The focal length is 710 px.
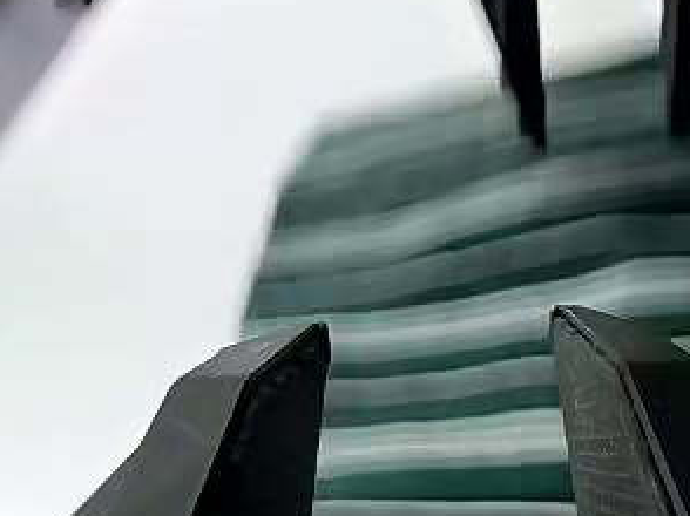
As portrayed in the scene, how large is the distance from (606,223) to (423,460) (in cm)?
10.1

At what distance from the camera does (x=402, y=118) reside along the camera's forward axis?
0.336 metres

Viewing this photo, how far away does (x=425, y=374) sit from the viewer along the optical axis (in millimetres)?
239

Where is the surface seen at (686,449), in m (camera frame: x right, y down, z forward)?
(0.031, 0.017, 0.062)

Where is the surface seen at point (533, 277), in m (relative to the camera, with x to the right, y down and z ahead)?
(0.065, 0.007, 0.240)

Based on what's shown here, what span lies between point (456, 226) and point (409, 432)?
8.7 cm

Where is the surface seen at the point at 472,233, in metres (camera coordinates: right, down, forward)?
(0.049, -0.009, 0.267)

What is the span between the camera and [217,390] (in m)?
0.073

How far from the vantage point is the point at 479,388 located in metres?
0.225

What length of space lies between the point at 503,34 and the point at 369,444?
136mm

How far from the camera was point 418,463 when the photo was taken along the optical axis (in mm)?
219

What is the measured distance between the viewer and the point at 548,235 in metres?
0.247

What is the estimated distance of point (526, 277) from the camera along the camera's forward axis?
0.242 m

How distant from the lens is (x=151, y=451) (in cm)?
6.7

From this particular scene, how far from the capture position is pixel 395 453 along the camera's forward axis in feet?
0.740

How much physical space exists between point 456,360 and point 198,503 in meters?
0.184
